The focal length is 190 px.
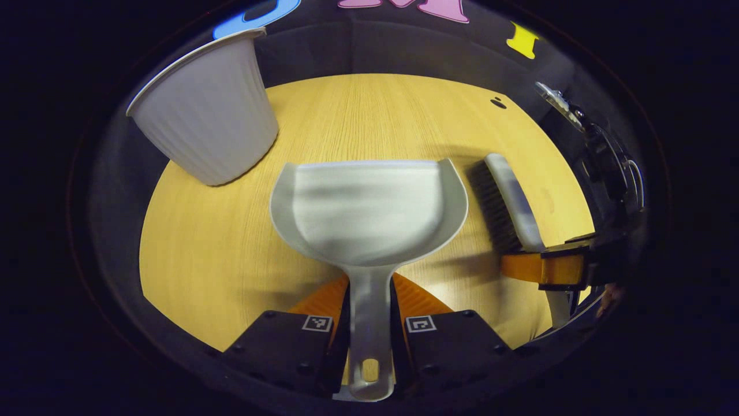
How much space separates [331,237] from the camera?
0.508 ft

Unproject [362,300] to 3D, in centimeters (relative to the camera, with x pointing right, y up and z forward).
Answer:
(-0.3, -6.3, 10.3)

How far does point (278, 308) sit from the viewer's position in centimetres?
13.6

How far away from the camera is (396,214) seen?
16.2 cm

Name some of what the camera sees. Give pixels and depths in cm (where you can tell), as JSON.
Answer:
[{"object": "pale grey dustpan", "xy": [370, 208], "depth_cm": 16.3}, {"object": "wooden desktop", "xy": [219, 242]}, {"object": "white ribbed garbage bin", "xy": [204, 110]}, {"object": "small broom", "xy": [510, 200]}]

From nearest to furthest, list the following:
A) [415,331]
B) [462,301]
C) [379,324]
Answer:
[415,331]
[379,324]
[462,301]

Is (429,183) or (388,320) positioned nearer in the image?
(388,320)

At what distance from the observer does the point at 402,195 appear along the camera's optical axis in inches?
6.57

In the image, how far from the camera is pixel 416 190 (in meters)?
0.168

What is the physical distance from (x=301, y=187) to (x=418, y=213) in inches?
4.45

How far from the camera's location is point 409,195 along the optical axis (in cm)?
16.7

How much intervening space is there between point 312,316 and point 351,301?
0.112 ft

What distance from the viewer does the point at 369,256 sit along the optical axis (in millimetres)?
149

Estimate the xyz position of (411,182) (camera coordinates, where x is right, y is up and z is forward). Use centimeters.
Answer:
(4.1, 3.1, 17.0)

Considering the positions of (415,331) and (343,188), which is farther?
(343,188)

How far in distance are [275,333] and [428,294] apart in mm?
91

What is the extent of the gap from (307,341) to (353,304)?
4.8 cm

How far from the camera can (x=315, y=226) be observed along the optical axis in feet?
0.516
